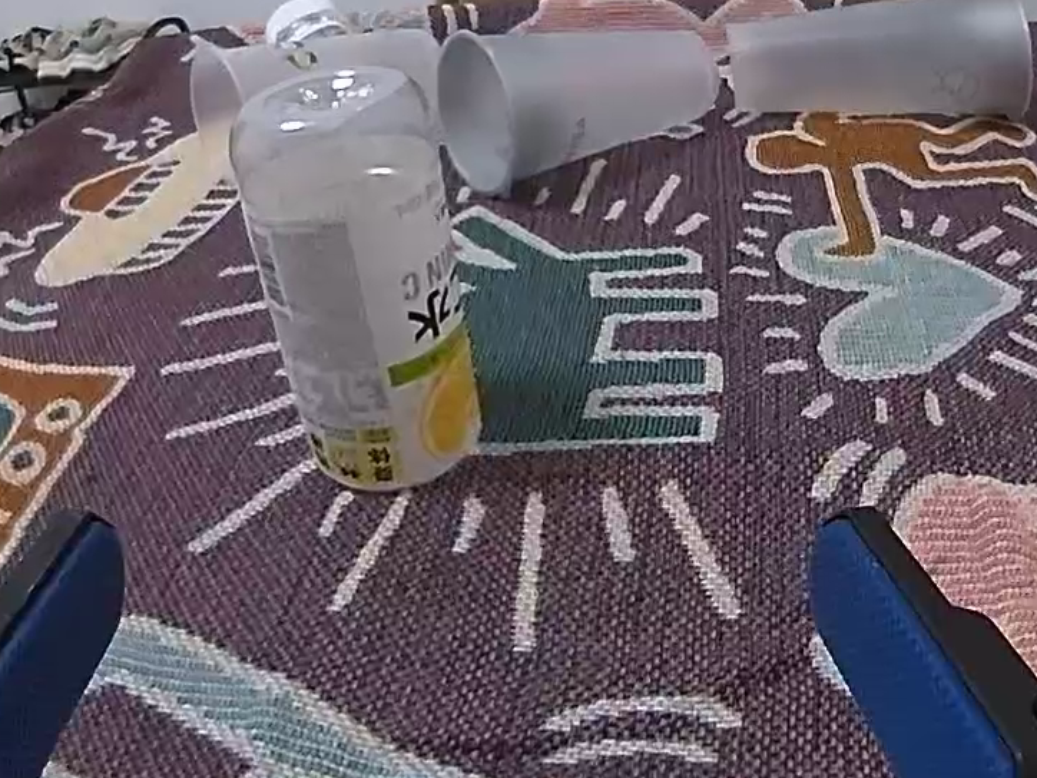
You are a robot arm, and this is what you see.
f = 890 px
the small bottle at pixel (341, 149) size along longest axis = 0.135 m
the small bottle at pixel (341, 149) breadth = 0.058 m
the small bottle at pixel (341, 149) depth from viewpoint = 0.240 m
